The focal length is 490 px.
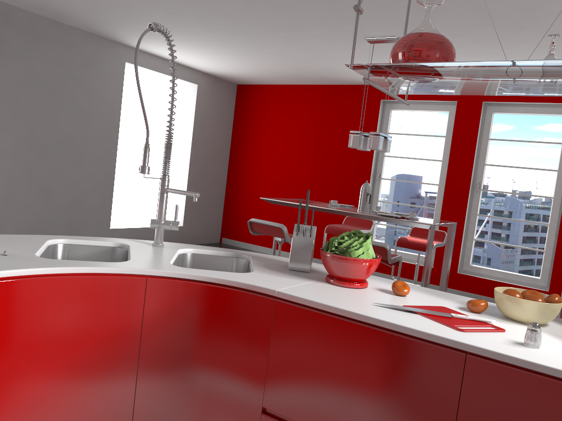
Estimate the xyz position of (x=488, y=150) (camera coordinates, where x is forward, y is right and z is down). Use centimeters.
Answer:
(592, 253, -73)

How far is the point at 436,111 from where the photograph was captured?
626 cm

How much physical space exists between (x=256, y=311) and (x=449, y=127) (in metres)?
5.24

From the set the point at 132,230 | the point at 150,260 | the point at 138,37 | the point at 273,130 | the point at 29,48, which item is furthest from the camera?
the point at 273,130

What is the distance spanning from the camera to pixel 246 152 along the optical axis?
7777 mm

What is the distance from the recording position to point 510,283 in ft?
18.8

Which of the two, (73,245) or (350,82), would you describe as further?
(350,82)

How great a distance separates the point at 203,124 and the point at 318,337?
6.23m

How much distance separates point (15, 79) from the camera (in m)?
4.97

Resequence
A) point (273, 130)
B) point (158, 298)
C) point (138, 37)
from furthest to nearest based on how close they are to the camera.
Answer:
point (273, 130) → point (138, 37) → point (158, 298)

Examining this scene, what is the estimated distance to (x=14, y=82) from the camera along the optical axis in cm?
497

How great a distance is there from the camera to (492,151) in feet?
19.4

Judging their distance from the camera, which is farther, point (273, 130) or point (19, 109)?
point (273, 130)

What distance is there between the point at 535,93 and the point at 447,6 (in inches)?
87.3

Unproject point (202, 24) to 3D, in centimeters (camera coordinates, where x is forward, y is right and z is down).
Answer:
(474, -77, -181)

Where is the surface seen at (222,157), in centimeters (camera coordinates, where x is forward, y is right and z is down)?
(783, -94, -86)

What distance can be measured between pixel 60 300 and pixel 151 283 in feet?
0.94

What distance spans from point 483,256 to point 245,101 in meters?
4.23

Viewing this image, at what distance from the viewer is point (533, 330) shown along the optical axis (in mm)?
1289

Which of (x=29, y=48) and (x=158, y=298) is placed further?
(x=29, y=48)

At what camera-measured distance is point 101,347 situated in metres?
1.64

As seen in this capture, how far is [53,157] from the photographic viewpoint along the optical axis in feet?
17.8

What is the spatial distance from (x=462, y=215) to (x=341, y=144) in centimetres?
192
